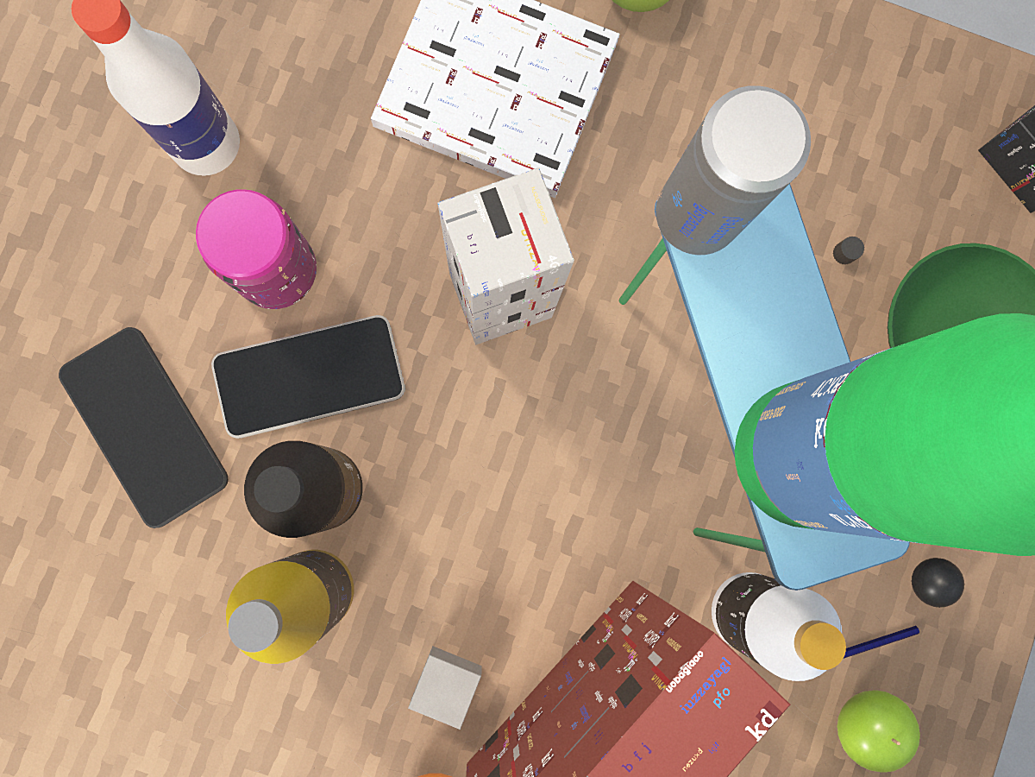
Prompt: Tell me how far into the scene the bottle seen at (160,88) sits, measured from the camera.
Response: Judging by eye, the bottle seen at (160,88) is 67.0 centimetres from the camera.

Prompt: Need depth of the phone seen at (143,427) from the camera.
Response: From the viewpoint of this photo, the phone seen at (143,427) is 79.1 centimetres away.

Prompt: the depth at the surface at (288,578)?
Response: Looking through the camera, the surface at (288,578) is about 63.7 centimetres away.

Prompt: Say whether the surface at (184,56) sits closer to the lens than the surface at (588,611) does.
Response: yep

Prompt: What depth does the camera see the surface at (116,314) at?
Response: In camera coordinates, the surface at (116,314) has a depth of 80.8 centimetres.

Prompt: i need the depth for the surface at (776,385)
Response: The surface at (776,385) appears at a camera distance of 58.4 centimetres.

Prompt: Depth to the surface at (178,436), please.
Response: The z-distance from the camera to the surface at (178,436) is 79.1 centimetres.

